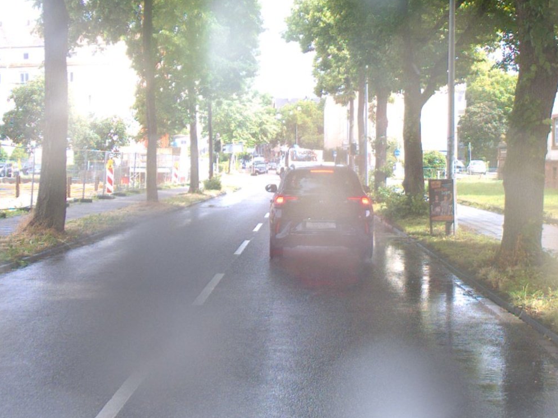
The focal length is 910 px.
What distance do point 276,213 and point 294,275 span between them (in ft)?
3.28

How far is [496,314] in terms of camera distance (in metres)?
9.79

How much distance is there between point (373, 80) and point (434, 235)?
17059mm

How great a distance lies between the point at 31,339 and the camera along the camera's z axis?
8.71 meters

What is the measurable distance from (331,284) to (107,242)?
30.5ft

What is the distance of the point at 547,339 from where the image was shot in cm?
846

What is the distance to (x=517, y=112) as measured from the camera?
12.5 meters

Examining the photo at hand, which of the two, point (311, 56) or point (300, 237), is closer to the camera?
point (300, 237)

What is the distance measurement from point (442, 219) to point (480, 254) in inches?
155

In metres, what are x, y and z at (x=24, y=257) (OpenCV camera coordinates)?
(-4.41, 0.80, 16.00)

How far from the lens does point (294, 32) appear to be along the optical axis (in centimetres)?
4786

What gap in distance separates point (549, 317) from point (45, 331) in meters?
5.03

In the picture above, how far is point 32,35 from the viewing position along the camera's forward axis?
100 ft

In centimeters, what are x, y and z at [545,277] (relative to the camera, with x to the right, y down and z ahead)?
(349, 86, 1179)

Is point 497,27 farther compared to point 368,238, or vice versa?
point 497,27

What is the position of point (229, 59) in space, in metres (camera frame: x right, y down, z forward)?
(-2.59, -7.47, 47.38)

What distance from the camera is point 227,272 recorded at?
1430 centimetres

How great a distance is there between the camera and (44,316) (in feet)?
33.3

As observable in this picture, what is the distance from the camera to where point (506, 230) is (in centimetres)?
1227

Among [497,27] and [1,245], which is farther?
[497,27]

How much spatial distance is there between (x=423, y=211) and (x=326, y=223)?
1065 cm

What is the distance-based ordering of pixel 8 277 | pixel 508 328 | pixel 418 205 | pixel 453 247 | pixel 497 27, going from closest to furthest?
pixel 508 328 → pixel 8 277 → pixel 453 247 → pixel 497 27 → pixel 418 205

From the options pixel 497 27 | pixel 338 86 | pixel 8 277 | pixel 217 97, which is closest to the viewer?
pixel 8 277
